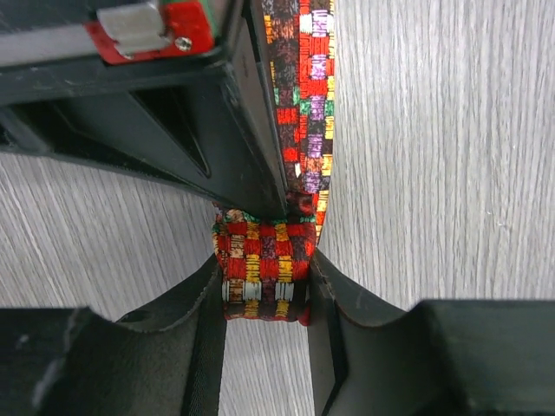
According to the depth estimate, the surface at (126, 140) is 10 centimetres from the camera.
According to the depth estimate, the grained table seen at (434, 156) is 14 centimetres from the camera.
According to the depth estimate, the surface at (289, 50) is 12 centimetres from the camera.
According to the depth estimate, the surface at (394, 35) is 13 centimetres from the camera.
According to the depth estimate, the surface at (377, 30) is 13 centimetres from the camera.
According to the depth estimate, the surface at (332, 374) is 8 centimetres from the camera.
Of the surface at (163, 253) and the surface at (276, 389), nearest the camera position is the surface at (163, 253).
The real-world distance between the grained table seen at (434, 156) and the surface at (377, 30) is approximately 6 centimetres.
